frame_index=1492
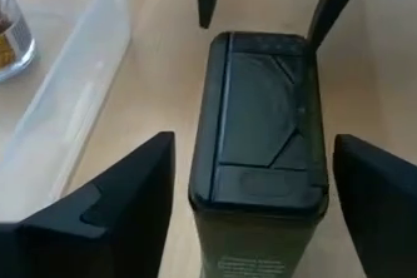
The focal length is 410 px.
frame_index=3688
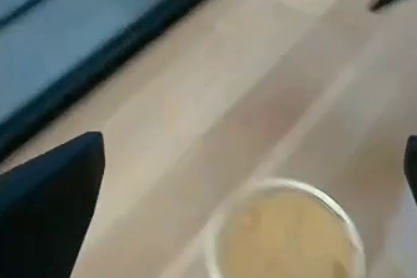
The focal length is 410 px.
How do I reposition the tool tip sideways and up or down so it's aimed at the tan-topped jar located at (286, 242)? Translate 2.1 cm right and 5.9 cm down.
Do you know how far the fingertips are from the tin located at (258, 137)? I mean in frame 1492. Something like 1.4 cm.
